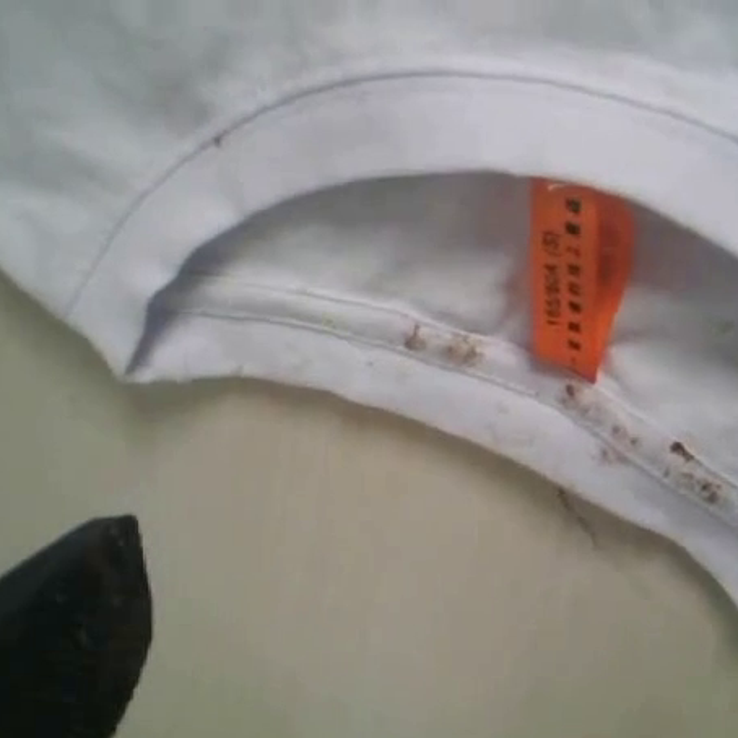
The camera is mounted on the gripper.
The true width of the orange tag at column 581, row 277 is 21 millimetres.
Measured from the camera, the orange tag at column 581, row 277 is 165 millimetres away.
